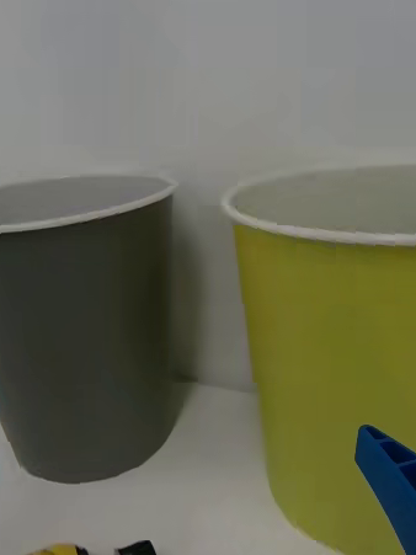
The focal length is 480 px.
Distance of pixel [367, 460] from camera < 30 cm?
Yes
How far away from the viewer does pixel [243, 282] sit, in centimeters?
30.2 cm
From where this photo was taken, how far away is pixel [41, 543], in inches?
13.3 in
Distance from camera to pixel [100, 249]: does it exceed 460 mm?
No
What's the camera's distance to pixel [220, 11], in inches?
15.2 in
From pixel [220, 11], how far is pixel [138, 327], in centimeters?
25.5 cm
